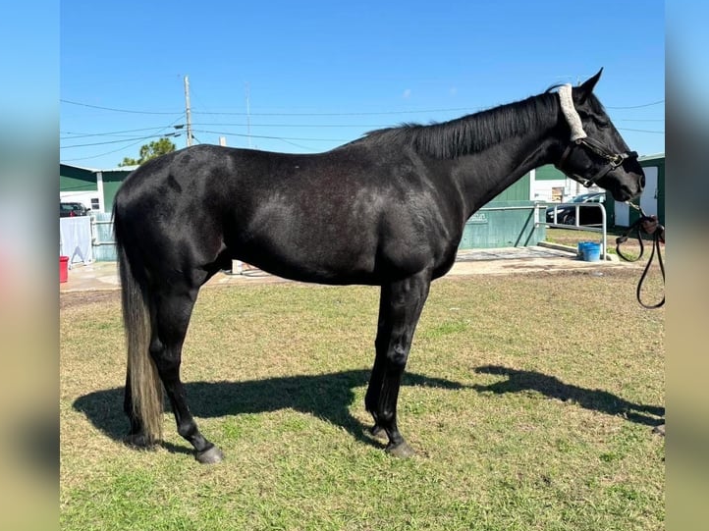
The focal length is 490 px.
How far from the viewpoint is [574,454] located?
9.75 ft

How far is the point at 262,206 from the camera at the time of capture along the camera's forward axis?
2.88 metres

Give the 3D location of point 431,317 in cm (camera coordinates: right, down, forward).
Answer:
(105, 71, 662)

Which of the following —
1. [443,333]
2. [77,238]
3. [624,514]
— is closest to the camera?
[624,514]

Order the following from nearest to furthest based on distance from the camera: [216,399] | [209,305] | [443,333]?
1. [216,399]
2. [443,333]
3. [209,305]

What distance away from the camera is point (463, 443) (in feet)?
10.4

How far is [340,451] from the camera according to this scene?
10.3 feet

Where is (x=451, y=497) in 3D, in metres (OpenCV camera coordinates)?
(0.52, 1.24, 2.60)

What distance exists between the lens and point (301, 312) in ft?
23.1

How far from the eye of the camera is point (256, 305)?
7.70 metres

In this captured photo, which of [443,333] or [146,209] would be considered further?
[443,333]

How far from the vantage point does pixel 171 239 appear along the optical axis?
2.82 m

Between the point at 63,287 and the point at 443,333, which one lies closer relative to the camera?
the point at 443,333

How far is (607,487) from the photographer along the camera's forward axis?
263 cm

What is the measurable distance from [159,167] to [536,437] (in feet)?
9.64

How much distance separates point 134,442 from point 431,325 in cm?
386

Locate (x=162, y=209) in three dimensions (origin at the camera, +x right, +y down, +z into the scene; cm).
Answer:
(-110, -32, 282)

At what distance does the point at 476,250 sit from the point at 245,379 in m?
11.6

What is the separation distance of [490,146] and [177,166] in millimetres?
1974

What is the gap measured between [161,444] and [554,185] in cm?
3546

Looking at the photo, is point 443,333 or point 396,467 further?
point 443,333

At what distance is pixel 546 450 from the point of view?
304 cm

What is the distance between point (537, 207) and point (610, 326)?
10152mm
